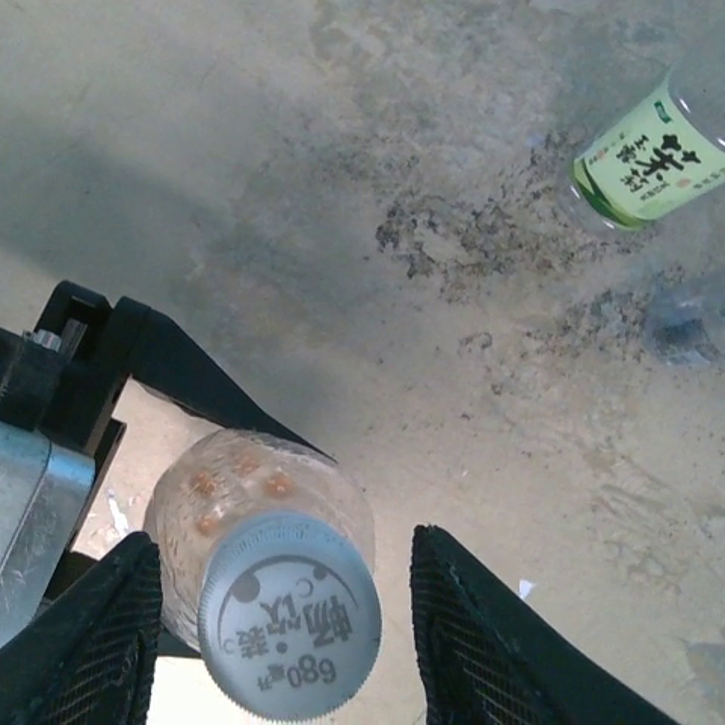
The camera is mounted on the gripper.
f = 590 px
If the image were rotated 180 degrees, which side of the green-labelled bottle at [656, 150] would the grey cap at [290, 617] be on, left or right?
Right.

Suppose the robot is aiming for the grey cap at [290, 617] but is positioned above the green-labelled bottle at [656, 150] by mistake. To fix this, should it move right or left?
Left.

